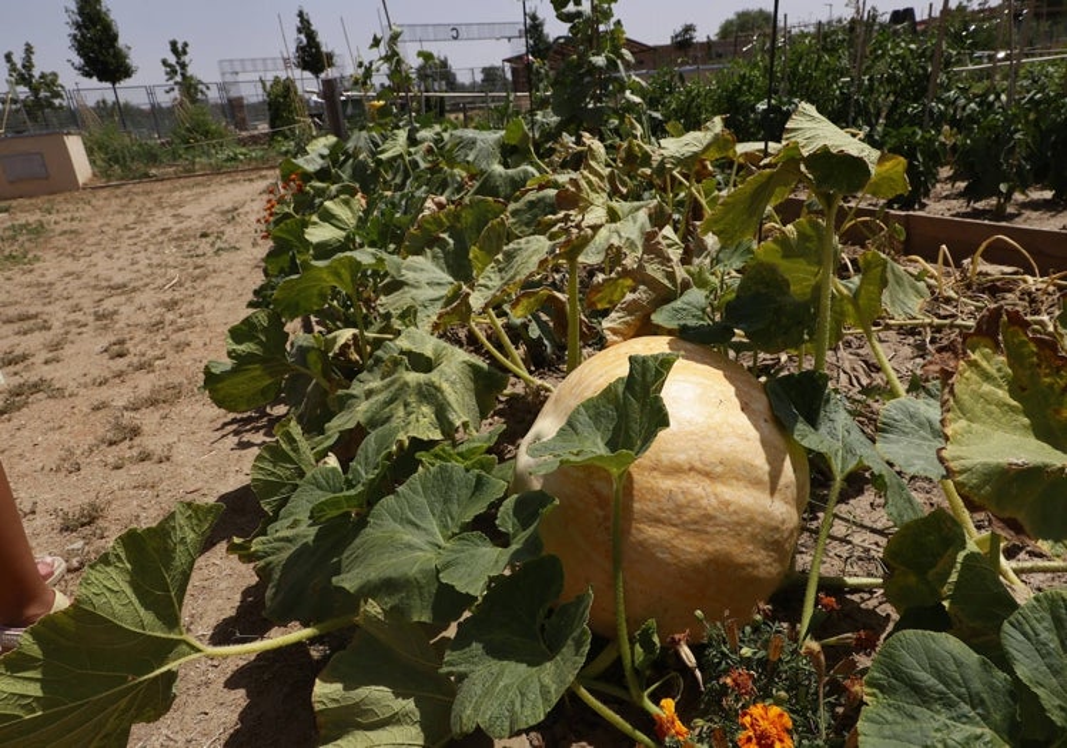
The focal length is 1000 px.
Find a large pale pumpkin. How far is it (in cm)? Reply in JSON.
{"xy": [678, 494], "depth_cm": 171.8}
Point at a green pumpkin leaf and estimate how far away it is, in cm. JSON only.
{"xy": [518, 651], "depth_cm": 150.3}
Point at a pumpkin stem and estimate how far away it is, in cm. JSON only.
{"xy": [621, 594], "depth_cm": 155.6}
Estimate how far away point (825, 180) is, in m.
1.694
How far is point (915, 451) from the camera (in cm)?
153.3
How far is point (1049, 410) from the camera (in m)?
1.427
